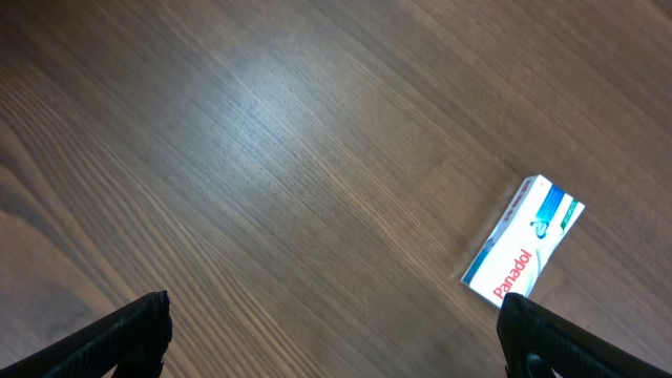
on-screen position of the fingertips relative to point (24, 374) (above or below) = above
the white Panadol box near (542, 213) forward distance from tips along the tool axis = 19 centimetres
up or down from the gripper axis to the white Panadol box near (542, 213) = down
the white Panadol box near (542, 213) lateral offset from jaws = right by 18 centimetres
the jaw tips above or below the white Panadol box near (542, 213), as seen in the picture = below
